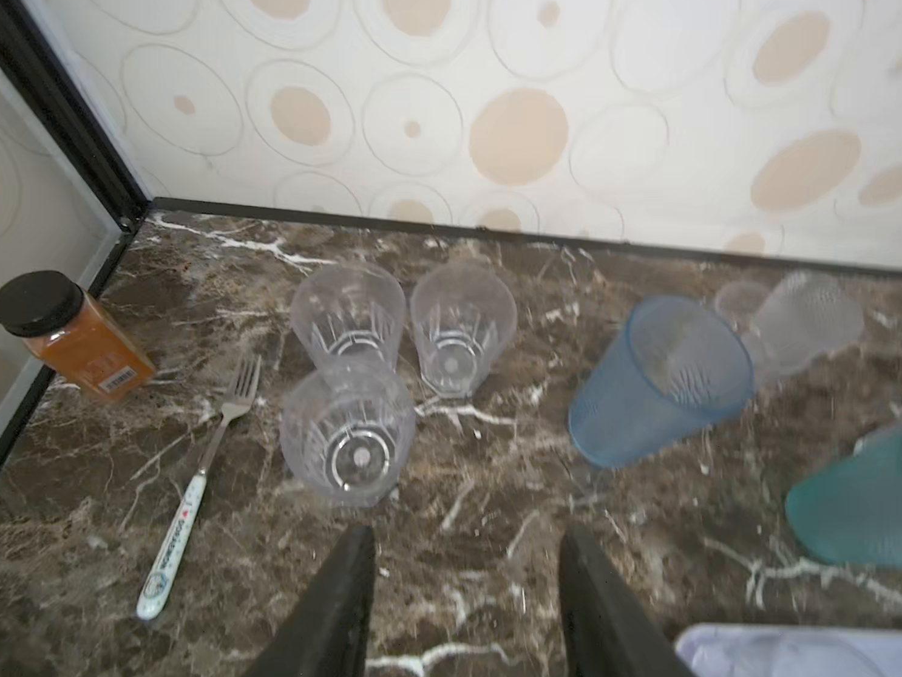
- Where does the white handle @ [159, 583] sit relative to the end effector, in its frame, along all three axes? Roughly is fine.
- Roughly 8 inches to the left, 7 inches down and 4 inches forward.
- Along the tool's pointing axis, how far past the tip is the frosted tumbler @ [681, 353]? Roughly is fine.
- The frosted tumbler @ [681, 353]: 8 inches.
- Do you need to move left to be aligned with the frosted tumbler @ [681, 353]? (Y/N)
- N
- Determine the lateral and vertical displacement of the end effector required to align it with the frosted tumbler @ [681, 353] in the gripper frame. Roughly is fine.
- The in-plane displacement from the gripper axis to the frosted tumbler @ [681, 353] amounts to 6 inches to the right and 3 inches down.
